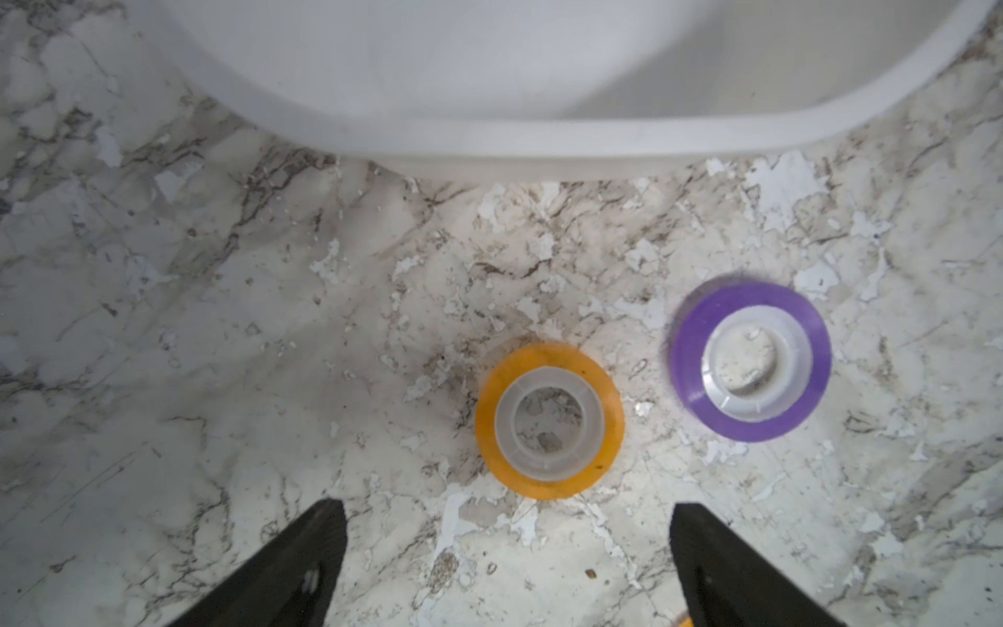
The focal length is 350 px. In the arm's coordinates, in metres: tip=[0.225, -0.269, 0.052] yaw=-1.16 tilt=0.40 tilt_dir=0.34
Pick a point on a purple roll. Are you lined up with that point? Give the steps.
Purple roll: pixel (747, 303)
Where the gripper would land: (503, 462)
Error right in the image ≈ 0.085 m
Error up in the image ≈ 0.053 m
Image right, in the arm's axes = (cos(yaw), sin(yaw)) = (cos(-1.16), sin(-1.16)) = (0.399, -0.917)
Image up, in the arm's axes = (-sin(yaw), cos(yaw)) = (0.917, 0.399)
Move = error right * image right + error up * image up = 0.085 * (0.399, -0.917) + 0.053 * (0.917, 0.399) = (0.083, -0.057) m
New position = tip + move = (0.225, -0.269) + (0.083, -0.057) = (0.308, -0.326) m
Length of the move = sqrt(0.083^2 + (-0.057)^2) = 0.101 m
Lined up (within 0.02 m)? 0.101 >= 0.02, so no
